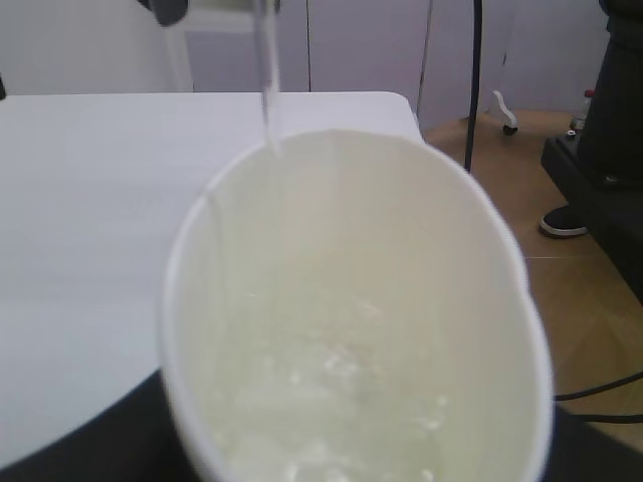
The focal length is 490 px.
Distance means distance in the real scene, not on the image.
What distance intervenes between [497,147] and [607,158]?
1.62 metres

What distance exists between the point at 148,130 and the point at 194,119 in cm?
4.5

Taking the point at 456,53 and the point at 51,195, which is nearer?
the point at 51,195

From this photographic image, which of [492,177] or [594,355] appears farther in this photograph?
[492,177]

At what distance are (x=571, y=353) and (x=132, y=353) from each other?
41.67 inches

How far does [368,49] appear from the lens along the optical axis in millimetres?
1602

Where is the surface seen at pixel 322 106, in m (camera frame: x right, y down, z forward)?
(0.000, -0.123, 0.514)

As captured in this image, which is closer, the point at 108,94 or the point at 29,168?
the point at 29,168

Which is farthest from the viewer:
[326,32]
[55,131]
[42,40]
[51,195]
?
[326,32]

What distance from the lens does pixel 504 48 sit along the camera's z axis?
181.3 centimetres

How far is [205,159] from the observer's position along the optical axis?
1.394 feet

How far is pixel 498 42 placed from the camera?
1795 mm

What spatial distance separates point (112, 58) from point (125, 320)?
3.476ft

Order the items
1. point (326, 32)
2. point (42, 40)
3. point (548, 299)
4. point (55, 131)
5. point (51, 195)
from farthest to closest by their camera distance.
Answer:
point (326, 32) > point (548, 299) > point (42, 40) > point (55, 131) > point (51, 195)

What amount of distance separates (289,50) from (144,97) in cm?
108.8

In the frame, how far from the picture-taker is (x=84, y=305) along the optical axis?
0.29m

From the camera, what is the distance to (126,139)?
457mm

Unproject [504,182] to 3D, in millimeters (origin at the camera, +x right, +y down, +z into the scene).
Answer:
(607, -141, 1644)

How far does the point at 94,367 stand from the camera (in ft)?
0.84

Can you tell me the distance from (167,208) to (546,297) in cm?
109.2

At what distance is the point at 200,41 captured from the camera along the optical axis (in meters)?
1.48

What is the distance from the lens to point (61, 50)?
101.1cm

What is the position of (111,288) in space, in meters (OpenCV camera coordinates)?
(-0.128, 0.039, 0.301)
